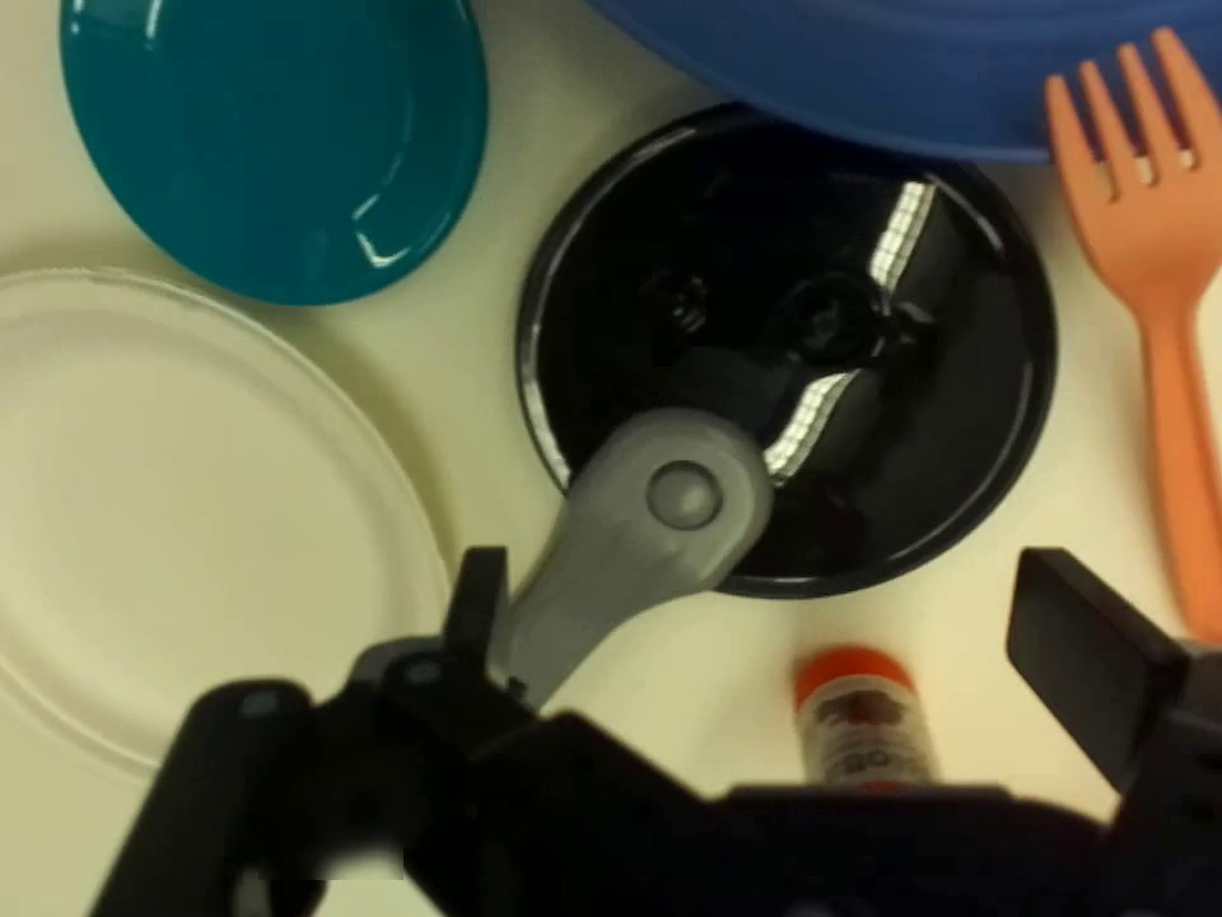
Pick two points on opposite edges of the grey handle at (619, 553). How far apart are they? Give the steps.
Real size ≈ 3.6 cm
Edges: (563, 503), (670, 600)
Size in the image = √((670 - 563)² + (600 - 503)²) = 144 px
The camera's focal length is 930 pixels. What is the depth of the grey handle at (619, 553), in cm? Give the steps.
Depth = focal length × real size / size in the image = 930 × 3.6 / 144 = 23.2 cm
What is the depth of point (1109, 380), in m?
0.21
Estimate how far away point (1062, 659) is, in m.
0.14
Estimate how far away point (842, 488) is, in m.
0.22
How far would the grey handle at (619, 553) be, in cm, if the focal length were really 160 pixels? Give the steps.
Depth = focal length × real size / size in the image = 160 × 3.6 / 144 = 4.0 cm
